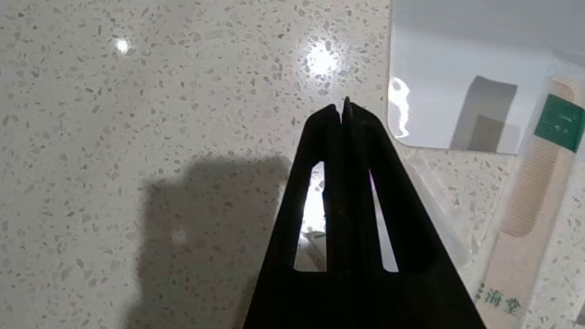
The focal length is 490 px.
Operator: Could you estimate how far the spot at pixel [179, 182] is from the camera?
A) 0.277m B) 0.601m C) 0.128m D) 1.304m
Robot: A
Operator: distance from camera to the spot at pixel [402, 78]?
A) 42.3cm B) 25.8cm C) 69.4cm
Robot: A
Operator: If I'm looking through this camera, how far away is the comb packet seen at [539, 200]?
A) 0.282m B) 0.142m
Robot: A
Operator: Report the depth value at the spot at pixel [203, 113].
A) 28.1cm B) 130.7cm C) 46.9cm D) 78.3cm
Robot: A
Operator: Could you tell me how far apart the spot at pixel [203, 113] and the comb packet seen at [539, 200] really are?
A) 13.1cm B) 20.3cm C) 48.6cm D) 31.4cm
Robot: B
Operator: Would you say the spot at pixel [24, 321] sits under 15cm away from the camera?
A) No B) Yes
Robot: A
